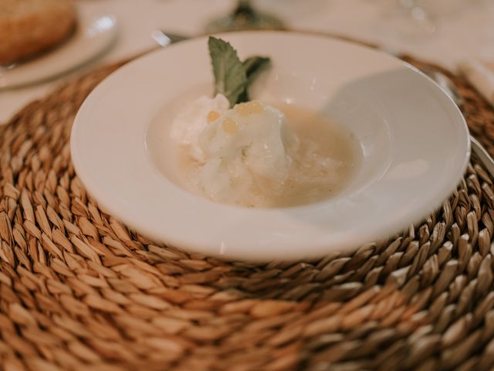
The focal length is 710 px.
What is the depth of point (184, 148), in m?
0.445
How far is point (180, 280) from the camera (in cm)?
36.2
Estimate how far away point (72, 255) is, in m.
0.376
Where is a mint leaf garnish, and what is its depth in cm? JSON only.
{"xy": [227, 69], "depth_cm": 45.3}
